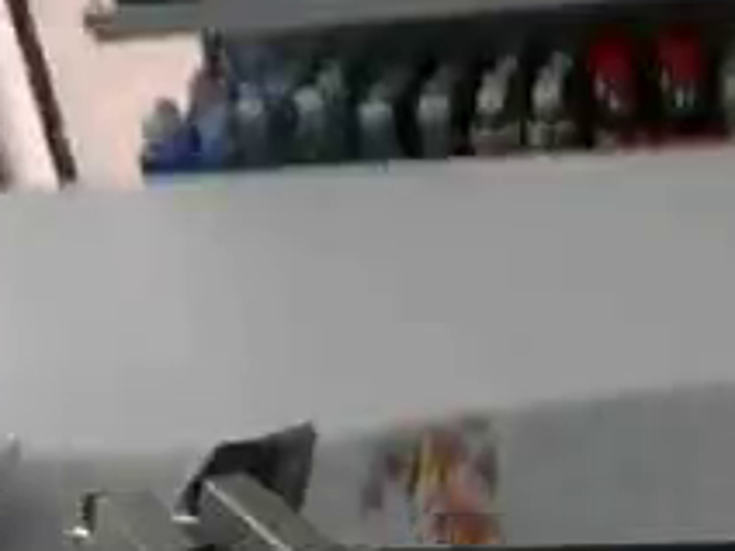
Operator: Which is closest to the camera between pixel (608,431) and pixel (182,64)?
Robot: pixel (608,431)
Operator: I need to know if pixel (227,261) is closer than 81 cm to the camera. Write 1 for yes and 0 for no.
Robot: 1
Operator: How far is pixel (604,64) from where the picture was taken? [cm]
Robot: 127.6
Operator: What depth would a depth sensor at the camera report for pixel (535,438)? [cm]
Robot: 34.0
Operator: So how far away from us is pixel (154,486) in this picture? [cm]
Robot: 35.8
